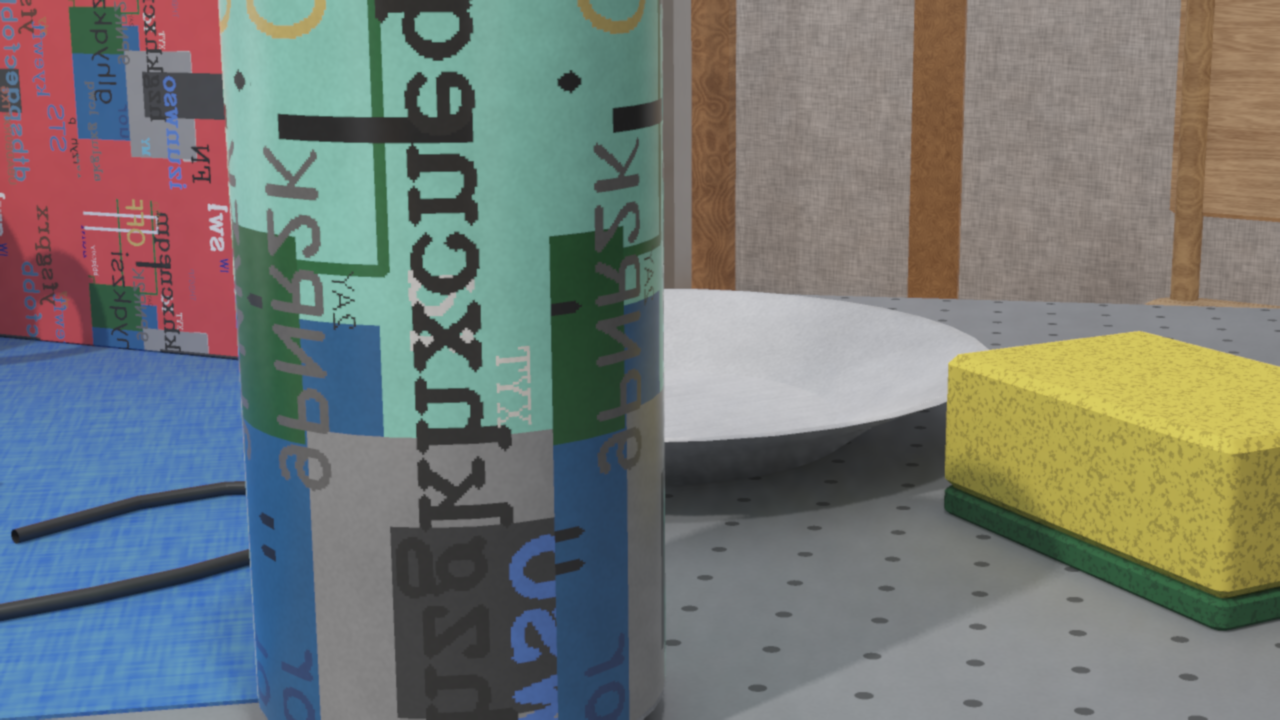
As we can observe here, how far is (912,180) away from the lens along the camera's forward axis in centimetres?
235.3

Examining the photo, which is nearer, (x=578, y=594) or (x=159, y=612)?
(x=578, y=594)

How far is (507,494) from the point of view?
0.860ft

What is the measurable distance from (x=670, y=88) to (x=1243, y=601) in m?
2.731

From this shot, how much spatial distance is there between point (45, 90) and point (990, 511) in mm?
333

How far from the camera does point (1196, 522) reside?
0.336m

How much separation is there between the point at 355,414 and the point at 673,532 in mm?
146

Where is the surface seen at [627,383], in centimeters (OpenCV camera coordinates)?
(-0.2, 0.3, 27.2)

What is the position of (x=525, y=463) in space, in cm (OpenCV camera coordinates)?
(-1.6, 1.5, 26.2)

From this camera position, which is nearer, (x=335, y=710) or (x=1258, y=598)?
(x=335, y=710)

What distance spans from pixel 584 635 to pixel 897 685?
0.067 meters

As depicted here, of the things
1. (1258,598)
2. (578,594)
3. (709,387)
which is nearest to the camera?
(578,594)

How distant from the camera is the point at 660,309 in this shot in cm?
28.2

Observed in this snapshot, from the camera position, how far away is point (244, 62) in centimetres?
26.0

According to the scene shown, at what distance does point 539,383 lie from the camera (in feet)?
0.856

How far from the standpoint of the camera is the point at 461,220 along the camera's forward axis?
0.252 metres

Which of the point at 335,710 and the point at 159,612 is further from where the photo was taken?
the point at 159,612

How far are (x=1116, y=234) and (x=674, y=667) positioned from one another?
373.1 centimetres

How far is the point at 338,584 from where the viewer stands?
0.876 ft

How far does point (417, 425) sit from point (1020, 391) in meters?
0.162

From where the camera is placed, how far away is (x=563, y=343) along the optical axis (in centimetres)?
26.2

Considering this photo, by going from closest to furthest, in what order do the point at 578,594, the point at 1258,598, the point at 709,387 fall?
1. the point at 578,594
2. the point at 1258,598
3. the point at 709,387

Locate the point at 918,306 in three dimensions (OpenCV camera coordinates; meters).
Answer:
(0.097, -0.019, 0.641)
